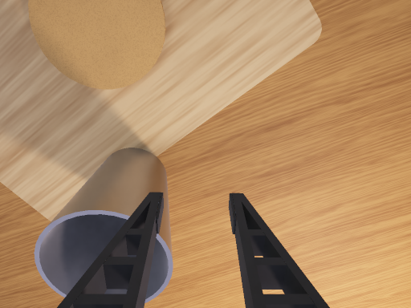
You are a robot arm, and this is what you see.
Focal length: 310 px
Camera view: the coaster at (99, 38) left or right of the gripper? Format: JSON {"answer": "left"}
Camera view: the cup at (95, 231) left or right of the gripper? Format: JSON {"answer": "left"}
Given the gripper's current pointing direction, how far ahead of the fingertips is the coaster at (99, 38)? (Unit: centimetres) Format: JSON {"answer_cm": 14.4}
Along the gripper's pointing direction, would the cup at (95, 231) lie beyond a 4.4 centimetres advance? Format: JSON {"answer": true}
